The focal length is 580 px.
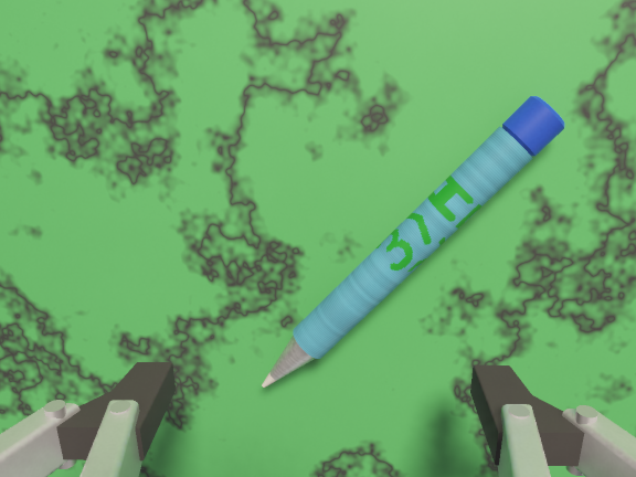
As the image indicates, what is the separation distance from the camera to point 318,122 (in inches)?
6.80

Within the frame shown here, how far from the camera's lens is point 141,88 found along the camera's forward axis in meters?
0.177

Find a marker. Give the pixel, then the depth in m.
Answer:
[422,233], 0.165 m

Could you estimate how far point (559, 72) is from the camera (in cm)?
16.1

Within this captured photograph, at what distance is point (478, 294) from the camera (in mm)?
180

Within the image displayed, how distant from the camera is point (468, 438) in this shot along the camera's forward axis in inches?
7.64

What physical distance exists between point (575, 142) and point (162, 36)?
12.4cm

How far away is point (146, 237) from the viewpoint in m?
0.189

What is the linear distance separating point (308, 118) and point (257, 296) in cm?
6.0

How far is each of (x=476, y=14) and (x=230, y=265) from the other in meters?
0.105

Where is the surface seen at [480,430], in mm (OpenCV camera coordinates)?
(55, 64, 193)

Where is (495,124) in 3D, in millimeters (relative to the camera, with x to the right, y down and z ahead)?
(51, -33, 167)

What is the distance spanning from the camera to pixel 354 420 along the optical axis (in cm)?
19.7

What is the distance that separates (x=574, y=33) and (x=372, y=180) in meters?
0.068

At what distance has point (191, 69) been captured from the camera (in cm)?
17.3
